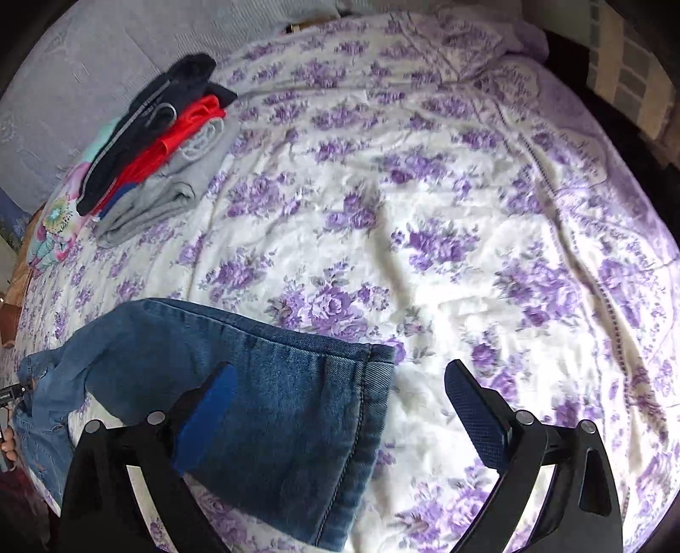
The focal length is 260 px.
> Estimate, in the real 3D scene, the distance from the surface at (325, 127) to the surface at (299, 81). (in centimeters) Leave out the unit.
17.6
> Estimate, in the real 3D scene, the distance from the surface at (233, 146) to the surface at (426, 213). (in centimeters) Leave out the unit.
28.3
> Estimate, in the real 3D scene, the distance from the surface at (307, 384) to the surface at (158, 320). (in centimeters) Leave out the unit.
12.1
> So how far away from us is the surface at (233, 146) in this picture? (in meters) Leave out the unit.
0.304
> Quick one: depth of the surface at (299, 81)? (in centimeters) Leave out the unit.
33.1
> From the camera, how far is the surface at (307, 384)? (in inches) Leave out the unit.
5.2
